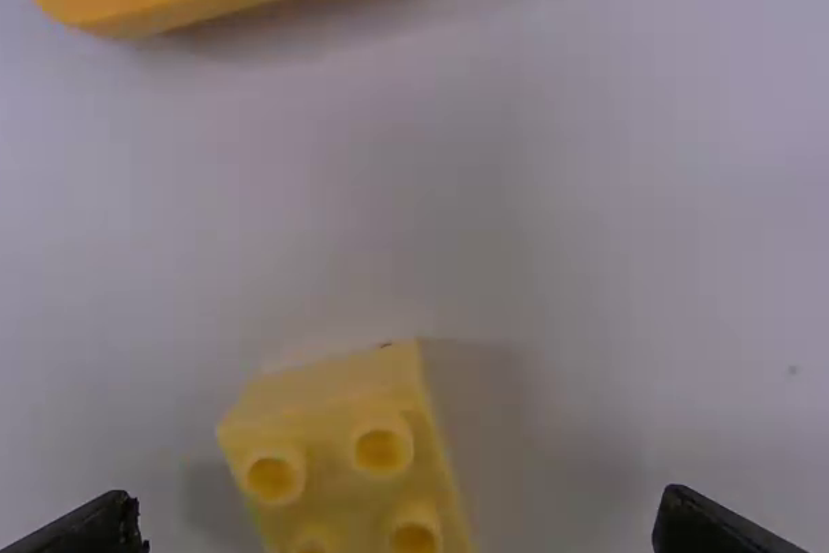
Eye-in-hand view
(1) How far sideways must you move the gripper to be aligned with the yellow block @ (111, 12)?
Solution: For the yellow block @ (111, 12): 35 millimeters left.
